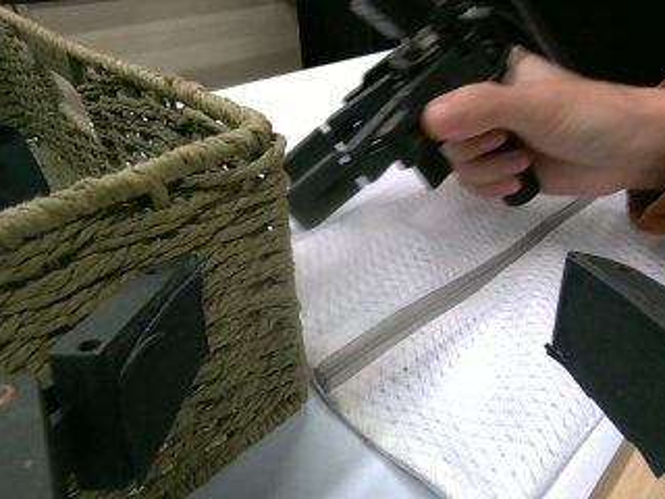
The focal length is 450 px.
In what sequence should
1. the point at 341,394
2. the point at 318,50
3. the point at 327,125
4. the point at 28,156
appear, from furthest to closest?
the point at 318,50 → the point at 327,125 → the point at 28,156 → the point at 341,394

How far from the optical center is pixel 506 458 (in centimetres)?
17.1

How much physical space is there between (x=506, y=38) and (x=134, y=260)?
0.211 m

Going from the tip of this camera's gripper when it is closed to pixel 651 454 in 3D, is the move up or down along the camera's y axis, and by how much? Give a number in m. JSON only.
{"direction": "down", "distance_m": 0.024}

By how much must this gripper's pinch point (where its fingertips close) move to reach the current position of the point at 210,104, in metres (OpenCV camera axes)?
(-0.045, -0.048, 0.013)

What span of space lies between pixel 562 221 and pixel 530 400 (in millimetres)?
153

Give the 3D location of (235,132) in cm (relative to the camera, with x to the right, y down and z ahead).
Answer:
(-2.3, -2.8, 10.6)

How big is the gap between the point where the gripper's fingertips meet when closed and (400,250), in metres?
0.164

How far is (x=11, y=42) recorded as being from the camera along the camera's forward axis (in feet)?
0.967

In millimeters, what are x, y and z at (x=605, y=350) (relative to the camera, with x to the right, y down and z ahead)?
(49, 18, 79)

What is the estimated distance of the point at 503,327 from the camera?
0.224 m

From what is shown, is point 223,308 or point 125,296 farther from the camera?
point 223,308

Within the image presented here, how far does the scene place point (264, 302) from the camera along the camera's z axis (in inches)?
5.55

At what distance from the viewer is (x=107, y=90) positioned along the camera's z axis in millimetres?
187

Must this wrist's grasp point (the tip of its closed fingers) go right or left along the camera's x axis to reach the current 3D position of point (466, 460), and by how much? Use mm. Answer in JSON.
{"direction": "right", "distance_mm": 41}

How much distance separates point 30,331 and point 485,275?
219 mm

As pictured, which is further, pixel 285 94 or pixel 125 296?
pixel 285 94

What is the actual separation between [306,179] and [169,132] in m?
0.095

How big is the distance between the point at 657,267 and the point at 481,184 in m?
0.113

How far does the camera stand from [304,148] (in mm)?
266

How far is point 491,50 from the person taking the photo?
8.63 inches

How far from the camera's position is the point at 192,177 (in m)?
0.103

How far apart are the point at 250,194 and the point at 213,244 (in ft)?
0.053

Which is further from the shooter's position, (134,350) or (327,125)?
(327,125)

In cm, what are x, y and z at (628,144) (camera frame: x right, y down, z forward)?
(15.1, -5.4, 22.7)

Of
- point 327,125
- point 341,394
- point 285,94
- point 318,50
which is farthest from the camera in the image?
point 318,50

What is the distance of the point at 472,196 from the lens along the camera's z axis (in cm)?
32.5
